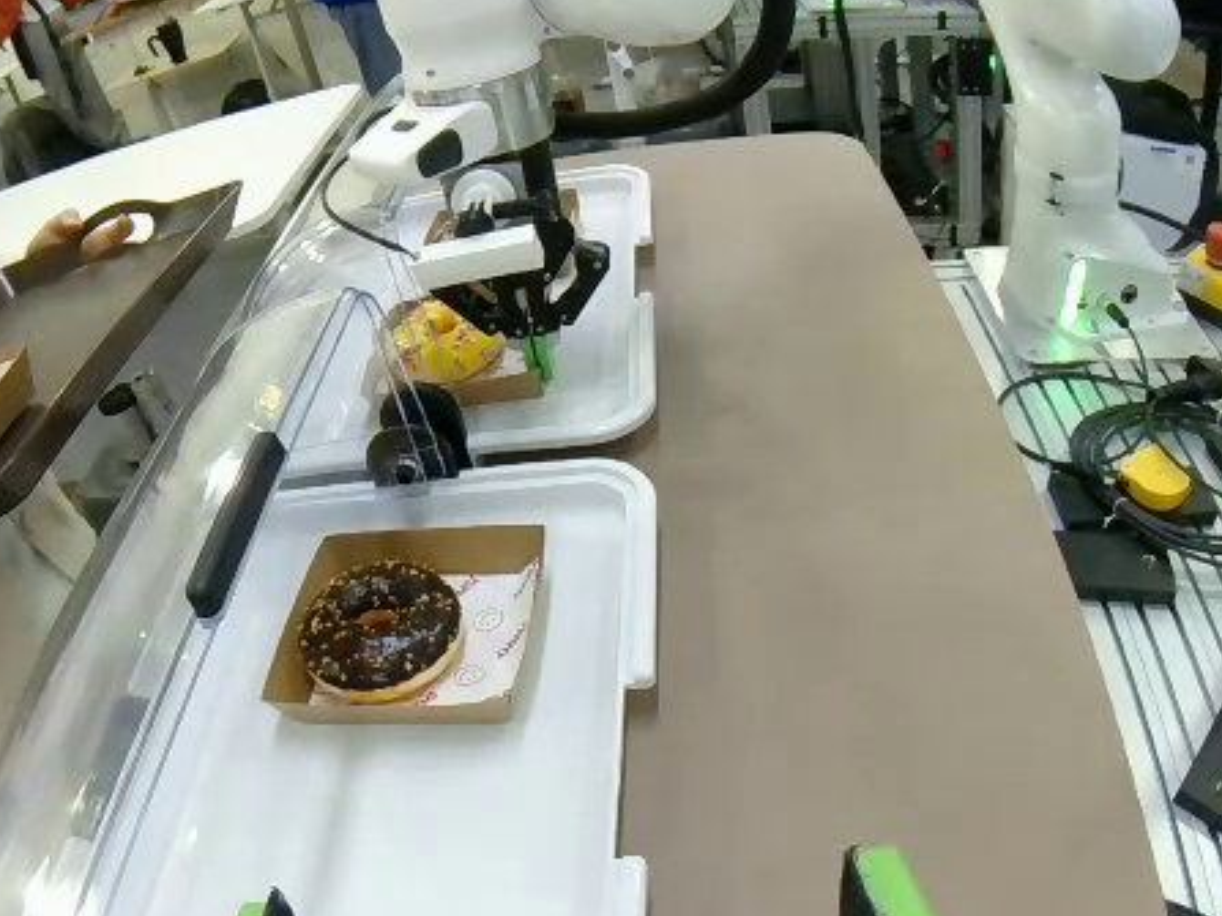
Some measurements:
The physical width of the chocolate donut at [381, 632] comes out to 4 inches.
